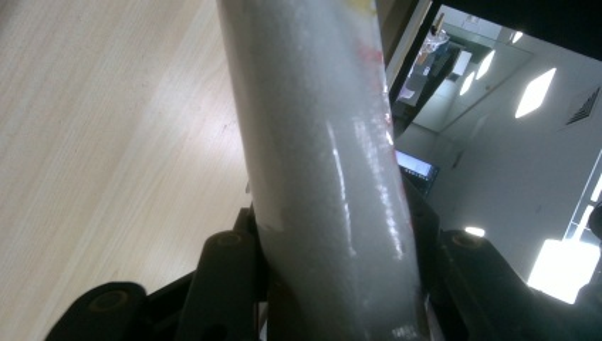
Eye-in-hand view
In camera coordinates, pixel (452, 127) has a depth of 4.007m.
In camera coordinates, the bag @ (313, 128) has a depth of 0.066m.
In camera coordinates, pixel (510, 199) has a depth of 3.352m.
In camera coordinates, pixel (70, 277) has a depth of 0.236m.
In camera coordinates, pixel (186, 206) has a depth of 0.369m.
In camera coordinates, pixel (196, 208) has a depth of 0.396m.
